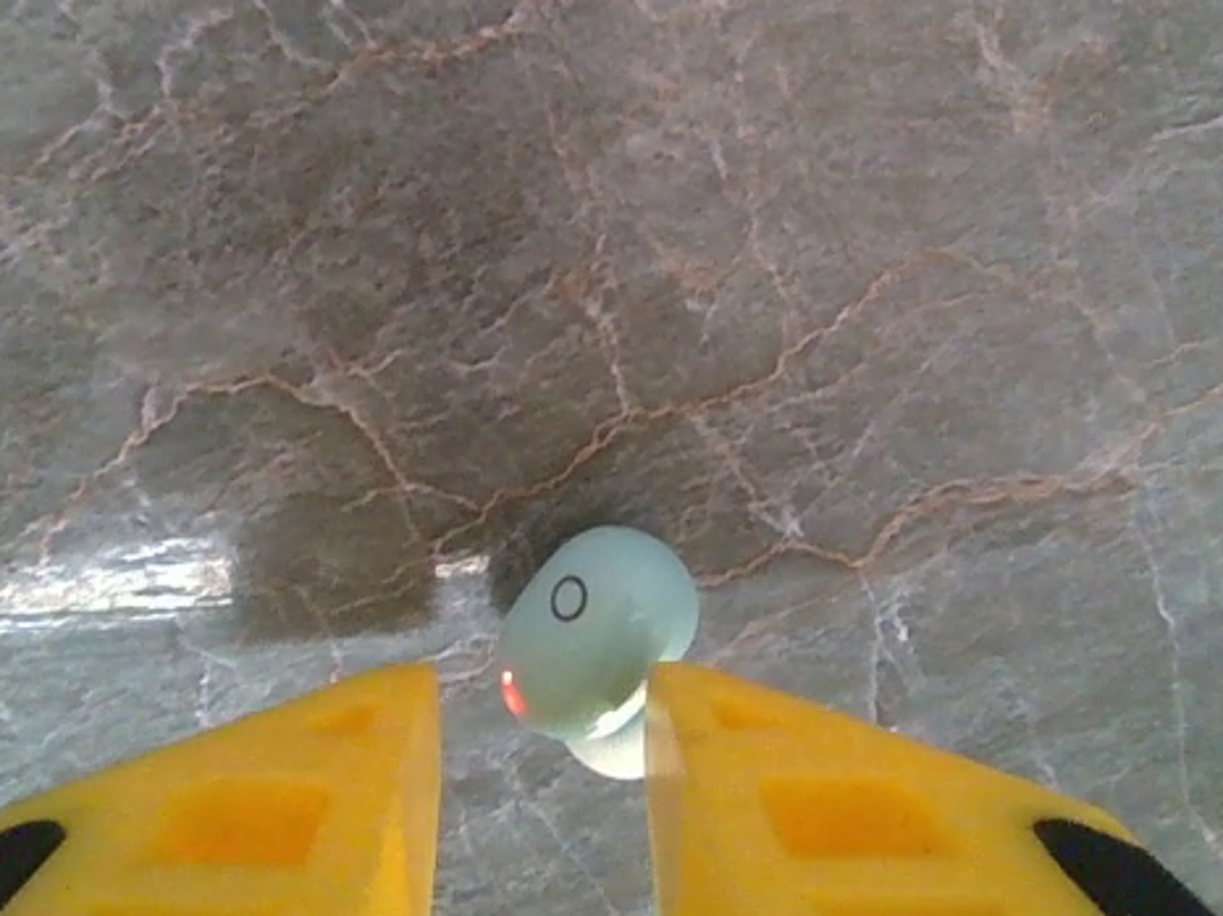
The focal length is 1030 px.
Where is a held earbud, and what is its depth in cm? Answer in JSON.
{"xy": [599, 636], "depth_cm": 9.2}
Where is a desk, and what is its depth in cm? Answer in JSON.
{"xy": [87, 98], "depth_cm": 8.6}
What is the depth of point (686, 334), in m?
0.098
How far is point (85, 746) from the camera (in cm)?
10.5
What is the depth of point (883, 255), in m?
0.098
